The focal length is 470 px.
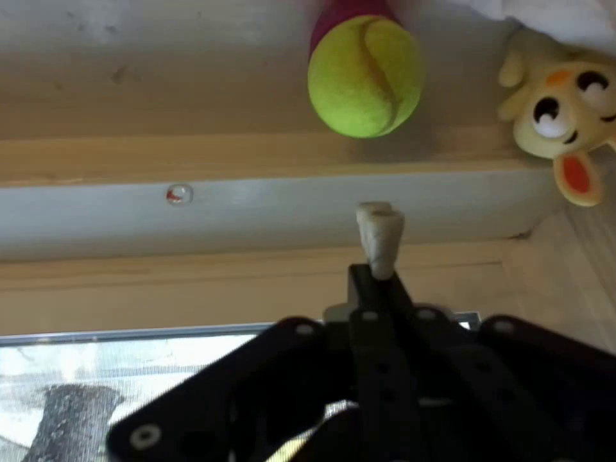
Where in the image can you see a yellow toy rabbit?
[572,108]

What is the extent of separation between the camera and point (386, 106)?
0.247 meters

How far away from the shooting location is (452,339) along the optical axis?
117 mm

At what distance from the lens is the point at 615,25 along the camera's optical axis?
0.807ft

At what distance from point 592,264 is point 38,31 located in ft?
1.283

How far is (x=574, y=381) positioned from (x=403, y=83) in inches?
6.96

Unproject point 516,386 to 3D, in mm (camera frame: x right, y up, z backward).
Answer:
(41, -31, -94)

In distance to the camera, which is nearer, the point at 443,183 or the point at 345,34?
the point at 345,34

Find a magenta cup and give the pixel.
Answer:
(347, 13)

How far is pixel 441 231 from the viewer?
14.10 inches

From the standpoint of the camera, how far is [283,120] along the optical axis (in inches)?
14.06

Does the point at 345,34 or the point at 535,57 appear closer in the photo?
the point at 345,34

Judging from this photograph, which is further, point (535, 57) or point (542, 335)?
point (535, 57)

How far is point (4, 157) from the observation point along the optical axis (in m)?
0.343

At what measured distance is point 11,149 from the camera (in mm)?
345

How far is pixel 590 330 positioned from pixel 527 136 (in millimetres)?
134

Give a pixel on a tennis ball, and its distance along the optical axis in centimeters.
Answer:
(366, 77), 24.1 centimeters

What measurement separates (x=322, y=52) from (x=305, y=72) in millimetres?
72

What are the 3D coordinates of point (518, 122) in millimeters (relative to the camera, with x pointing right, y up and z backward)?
(128, 66, -291)

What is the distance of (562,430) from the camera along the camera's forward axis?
80 millimetres
